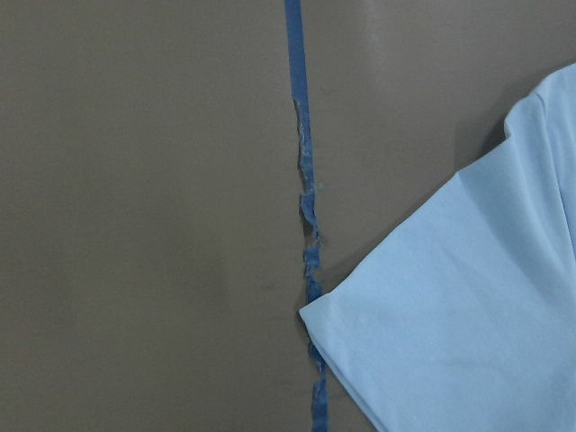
[request] How far away from the viewer does point (295, 405) sit in inches? Roughly is fine. Leave out the unit.
[reply] 9
[request] distance camera point (69, 288)
(in inches) Roughly is fine. Leave out the unit.
[reply] 8
[request] How far away from the viewer does point (489, 221) sit in inches? Roughly is fine. Leave out the unit.
[reply] 11
[request] Checking: how far is point (294, 89) from my camera right now in inches? Roughly is fine. Leave out the unit.
[reply] 10
[request] What's the depth of point (97, 278) in this frame in inches? Roughly is fine. Leave out the unit.
[reply] 9
[request] If I'm looking through this camera, how far away is point (256, 271) in inches? Roughly is fine. Leave out the unit.
[reply] 9
[request] How far off is point (175, 119) from whoever took this picture in inches? Roughly is fine. Leave out the unit.
[reply] 9
